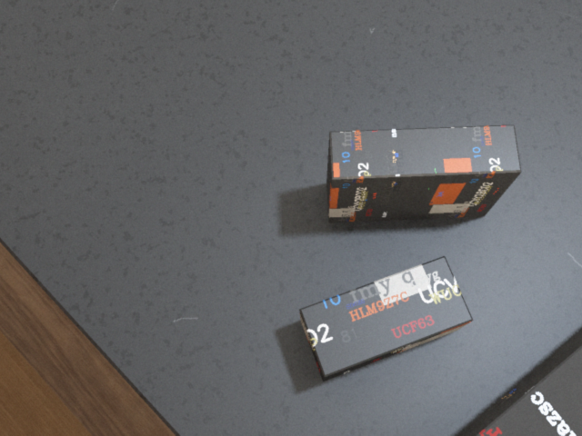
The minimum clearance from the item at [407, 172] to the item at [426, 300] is 2.9cm.
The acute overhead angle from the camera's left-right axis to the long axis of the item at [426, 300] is 20°.
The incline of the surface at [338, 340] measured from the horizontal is 0°.
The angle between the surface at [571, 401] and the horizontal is 0°.
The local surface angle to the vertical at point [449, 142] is 90°.
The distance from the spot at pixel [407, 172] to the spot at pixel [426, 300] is 6.1cm.
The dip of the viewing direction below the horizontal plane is 72°.
